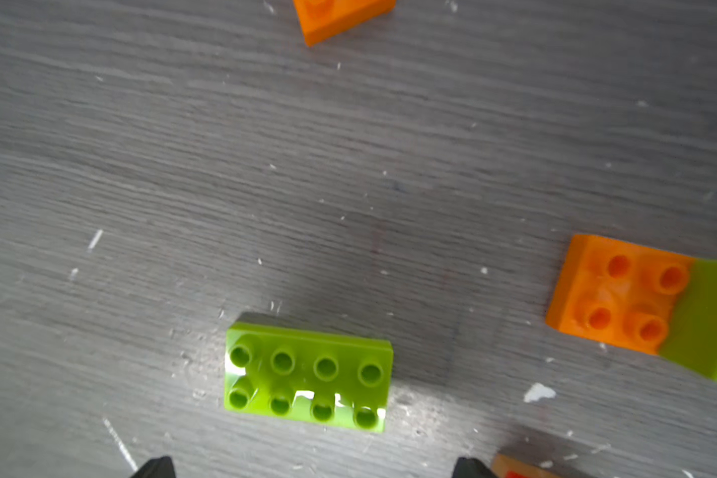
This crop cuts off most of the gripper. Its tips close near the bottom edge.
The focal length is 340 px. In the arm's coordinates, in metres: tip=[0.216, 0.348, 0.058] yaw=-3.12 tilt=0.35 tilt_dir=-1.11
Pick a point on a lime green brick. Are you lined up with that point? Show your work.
Lime green brick: pixel (308, 376)
Where the gripper would land: (337, 420)
Error right in the picture ~ -0.010 m
Error up in the picture ~ 0.015 m
Picture right, in the arm's axes = (cos(yaw), sin(yaw)) = (cos(-3.12), sin(-3.12)) = (-1.000, -0.022)
Picture up, in the arm's axes = (-sin(yaw), cos(yaw)) = (0.022, -1.000)
Move = error right * picture right + error up * picture up = -0.010 * (-1.000, -0.022) + 0.015 * (0.022, -1.000) = (0.010, -0.015) m
New position = tip + move = (0.216, 0.348) + (0.010, -0.015) = (0.226, 0.333) m
Length of the move = sqrt(0.010**2 + (-0.015)**2) = 0.018 m
Lined up (within 0.02 m)? 0.018 < 0.02, so yes
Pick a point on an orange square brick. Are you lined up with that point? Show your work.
Orange square brick: pixel (621, 286)
Where the gripper would land: (337, 420)
Error right in the picture ~ 0.090 m
Error up in the picture ~ 0.047 m
Picture right, in the arm's axes = (cos(yaw), sin(yaw)) = (cos(-3.12), sin(-3.12)) = (-1.000, -0.022)
Picture up, in the arm's axes = (-sin(yaw), cos(yaw)) = (0.022, -1.000)
Move = error right * picture right + error up * picture up = 0.090 * (-1.000, -0.022) + 0.047 * (0.022, -1.000) = (-0.089, -0.049) m
New position = tip + move = (0.216, 0.348) + (-0.089, -0.049) = (0.127, 0.299) m
Length of the move = sqrt((-0.089)**2 + (-0.049)**2) = 0.102 m
Lined up (within 0.02 m)? 0.102 >= 0.02, so no
